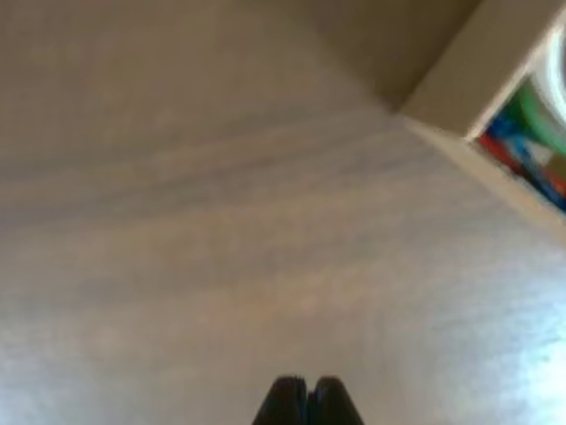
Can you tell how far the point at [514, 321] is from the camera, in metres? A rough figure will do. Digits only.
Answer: 0.37
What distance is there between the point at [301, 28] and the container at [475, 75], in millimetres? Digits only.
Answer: 99
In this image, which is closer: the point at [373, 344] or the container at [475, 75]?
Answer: container at [475, 75]
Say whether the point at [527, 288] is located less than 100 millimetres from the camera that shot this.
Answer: nope
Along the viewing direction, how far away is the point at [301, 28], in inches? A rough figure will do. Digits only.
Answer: 12
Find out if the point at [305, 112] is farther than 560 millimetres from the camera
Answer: nope
